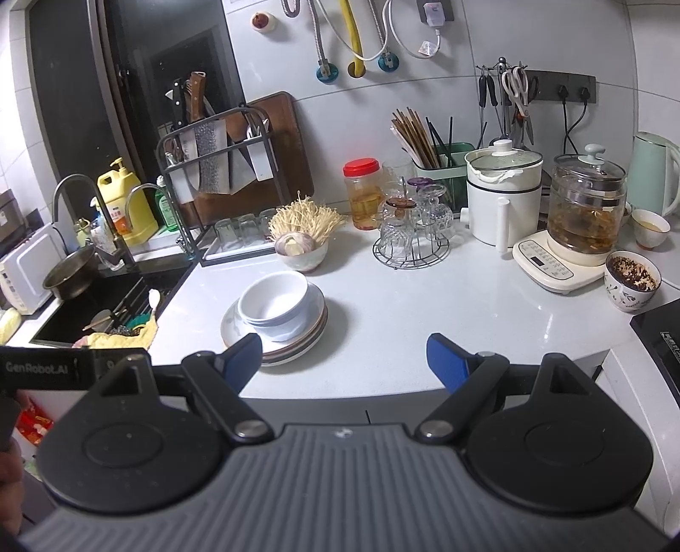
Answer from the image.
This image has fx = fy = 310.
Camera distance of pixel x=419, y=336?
47.7 cm
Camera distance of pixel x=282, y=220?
69.9 cm
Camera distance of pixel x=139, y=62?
79.5 cm
